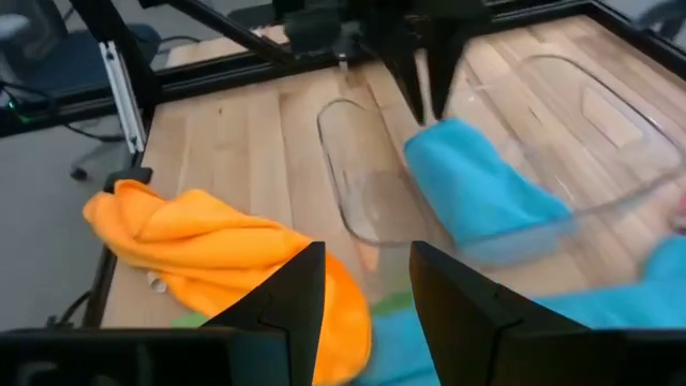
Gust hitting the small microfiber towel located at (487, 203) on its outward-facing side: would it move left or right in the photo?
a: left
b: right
a: left
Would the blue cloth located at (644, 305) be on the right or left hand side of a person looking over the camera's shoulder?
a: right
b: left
a: right
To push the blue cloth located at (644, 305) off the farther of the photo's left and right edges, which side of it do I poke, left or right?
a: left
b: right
b: right
